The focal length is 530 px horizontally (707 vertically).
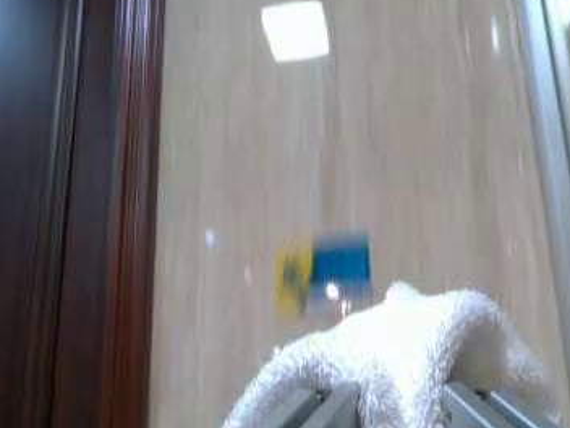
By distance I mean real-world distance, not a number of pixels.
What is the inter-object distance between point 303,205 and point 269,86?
0.444ft

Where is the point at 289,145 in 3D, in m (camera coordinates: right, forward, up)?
(0.006, 0.674, 0.066)

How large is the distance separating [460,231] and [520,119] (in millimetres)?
135

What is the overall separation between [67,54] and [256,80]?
0.36m

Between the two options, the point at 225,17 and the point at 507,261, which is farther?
the point at 225,17

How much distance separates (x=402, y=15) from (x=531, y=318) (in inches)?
13.31

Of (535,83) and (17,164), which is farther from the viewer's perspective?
(17,164)

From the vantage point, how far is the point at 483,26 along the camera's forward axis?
2.150 ft

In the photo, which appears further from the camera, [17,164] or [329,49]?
[17,164]

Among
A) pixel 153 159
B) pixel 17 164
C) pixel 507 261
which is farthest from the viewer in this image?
pixel 17 164

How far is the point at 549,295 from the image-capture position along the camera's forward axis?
558mm

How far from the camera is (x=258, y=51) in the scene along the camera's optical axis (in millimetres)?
719

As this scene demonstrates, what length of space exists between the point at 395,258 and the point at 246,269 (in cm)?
18.0

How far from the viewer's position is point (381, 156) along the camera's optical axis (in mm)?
642

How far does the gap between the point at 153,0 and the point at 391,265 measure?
442 mm

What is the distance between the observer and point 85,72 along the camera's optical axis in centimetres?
87.7

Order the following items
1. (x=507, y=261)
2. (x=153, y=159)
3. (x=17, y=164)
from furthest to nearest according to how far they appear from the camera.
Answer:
(x=17, y=164) > (x=153, y=159) > (x=507, y=261)

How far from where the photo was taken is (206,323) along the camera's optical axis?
0.64 m

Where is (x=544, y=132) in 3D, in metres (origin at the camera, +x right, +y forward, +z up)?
(0.313, 0.591, 0.074)

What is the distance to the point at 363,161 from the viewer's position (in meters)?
0.65

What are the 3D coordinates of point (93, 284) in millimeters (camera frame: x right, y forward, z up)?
(-257, 758, -72)

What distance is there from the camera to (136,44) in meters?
0.75

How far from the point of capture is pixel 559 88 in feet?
1.92
